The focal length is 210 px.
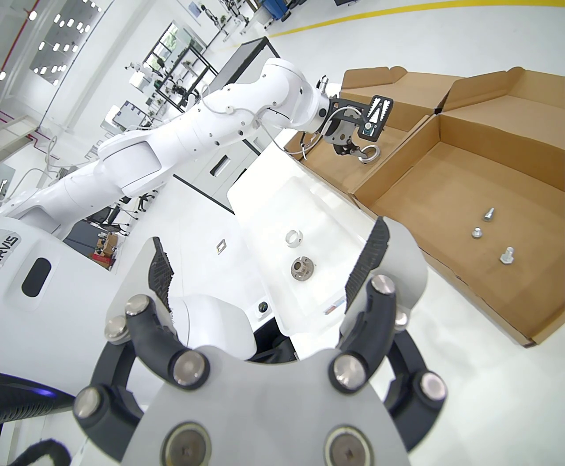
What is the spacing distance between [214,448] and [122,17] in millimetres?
6994

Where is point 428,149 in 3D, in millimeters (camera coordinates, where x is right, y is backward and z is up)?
(321, -408, 155)

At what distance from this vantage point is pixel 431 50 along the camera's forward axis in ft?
4.54

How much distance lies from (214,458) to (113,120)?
668.6cm

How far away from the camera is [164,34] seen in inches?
180.74

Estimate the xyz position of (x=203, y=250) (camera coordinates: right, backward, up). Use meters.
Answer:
(-0.753, -2.368, -0.275)

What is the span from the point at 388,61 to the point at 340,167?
1.82m

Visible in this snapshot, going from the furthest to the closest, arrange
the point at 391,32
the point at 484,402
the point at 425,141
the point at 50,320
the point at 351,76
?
1. the point at 391,32
2. the point at 351,76
3. the point at 425,141
4. the point at 50,320
5. the point at 484,402

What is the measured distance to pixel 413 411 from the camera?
0.05 meters

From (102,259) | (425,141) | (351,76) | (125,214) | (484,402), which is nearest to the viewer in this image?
(484,402)

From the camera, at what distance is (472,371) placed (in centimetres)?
24.3

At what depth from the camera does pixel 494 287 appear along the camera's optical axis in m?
0.26

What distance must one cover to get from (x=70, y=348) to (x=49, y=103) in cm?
713.5

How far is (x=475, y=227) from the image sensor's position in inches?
12.09

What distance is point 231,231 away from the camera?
2.11m

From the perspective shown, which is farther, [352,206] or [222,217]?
[222,217]

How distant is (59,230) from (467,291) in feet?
2.22

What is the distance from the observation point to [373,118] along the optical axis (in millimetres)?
343

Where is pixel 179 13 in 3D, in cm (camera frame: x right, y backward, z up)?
(-204.9, -453.7, 486.2)

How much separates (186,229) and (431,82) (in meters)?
2.95

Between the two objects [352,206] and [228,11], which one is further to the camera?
[228,11]

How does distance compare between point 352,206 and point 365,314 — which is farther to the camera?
point 352,206

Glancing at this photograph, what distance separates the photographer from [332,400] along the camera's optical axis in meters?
0.05
